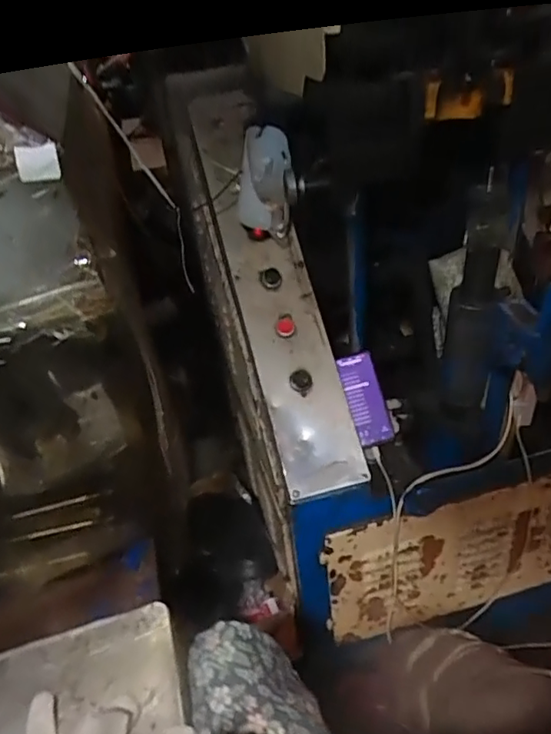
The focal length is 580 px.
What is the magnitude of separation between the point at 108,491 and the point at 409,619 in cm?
60.8

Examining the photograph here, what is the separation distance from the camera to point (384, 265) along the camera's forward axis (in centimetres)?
104.7

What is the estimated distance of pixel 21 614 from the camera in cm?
67.6

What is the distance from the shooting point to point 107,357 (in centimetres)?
57.1

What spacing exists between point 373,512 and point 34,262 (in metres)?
0.63

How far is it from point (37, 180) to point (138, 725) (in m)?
0.45

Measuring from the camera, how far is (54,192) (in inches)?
18.13

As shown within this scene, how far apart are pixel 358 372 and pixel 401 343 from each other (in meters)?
0.32

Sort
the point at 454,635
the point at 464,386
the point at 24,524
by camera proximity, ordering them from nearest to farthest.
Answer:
the point at 454,635, the point at 24,524, the point at 464,386

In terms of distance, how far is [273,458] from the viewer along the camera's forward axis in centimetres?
89.0

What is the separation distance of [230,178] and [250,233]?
9.6cm

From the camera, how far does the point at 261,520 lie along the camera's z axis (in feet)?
3.74

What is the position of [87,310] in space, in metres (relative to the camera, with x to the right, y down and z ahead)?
(-0.170, -0.051, 0.524)

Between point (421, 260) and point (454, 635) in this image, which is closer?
point (454, 635)

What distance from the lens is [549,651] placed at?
1185 millimetres

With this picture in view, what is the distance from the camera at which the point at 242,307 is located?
0.92 meters

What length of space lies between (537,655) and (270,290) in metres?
0.93

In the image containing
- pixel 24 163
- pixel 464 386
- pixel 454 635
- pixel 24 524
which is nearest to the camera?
pixel 24 163

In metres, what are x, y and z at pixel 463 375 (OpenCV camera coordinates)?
(0.300, 0.013, 0.919)

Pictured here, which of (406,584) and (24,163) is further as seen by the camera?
(406,584)

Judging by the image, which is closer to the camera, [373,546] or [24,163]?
[24,163]

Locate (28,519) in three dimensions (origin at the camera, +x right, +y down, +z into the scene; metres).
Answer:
(-0.368, 0.227, 0.860)

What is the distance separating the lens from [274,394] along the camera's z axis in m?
0.90
